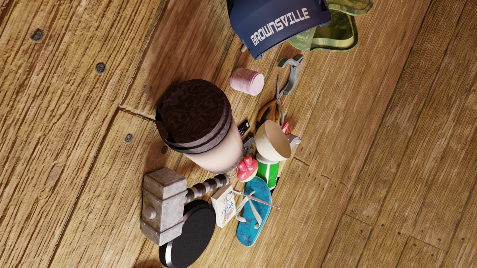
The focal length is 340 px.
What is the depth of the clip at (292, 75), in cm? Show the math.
Edge pixels: (300, 53), (285, 95)
Actual size across the view ≈ 15.5 cm
Size in the image = sqrt((300 - 285)^2 + (95 - 53)^2) = 45 px
Depth = focal length * actual size / size in the image = 340 * 15.5 / 45 = 117.1 cm
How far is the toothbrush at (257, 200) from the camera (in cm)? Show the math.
Edge pixels: (233, 192), (280, 207)
Actual size across the view ≈ 16.5 cm
Size in the image = sqrt((280 - 233)^2 + (207 - 192)^2) = 49 px
Depth = focal length * actual size / size in the image = 340 * 16.5 / 49 = 114.5 cm
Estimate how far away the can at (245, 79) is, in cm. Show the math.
Edge pixels: (230, 75), (263, 86)
Actual size across the view ≈ 9.8 cm
Size in the image = sqrt((263 - 230)^2 + (86 - 75)^2) = 35 px
Depth = focal length * actual size / size in the image = 340 * 9.8 / 35 = 95.2 cm
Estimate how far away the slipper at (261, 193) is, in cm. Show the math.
Edge pixels: (261, 178), (248, 246)
Actual size across the view ≈ 25.4 cm
Size in the image = sqrt((261 - 248)^2 + (246 - 178)^2) = 69 px
Depth = focal length * actual size / size in the image = 340 * 25.4 / 69 = 125.2 cm
